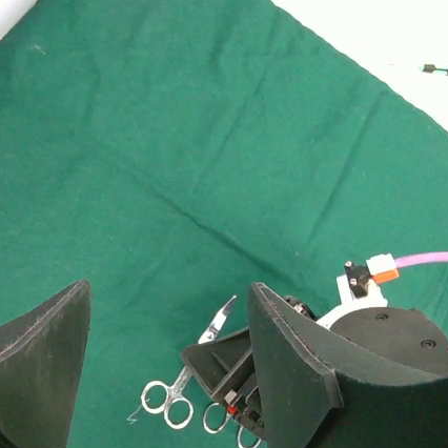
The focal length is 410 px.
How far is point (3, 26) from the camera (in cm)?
44.1
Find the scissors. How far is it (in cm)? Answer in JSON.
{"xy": [174, 391], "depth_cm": 39.0}
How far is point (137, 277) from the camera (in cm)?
40.3
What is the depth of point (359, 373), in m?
0.070
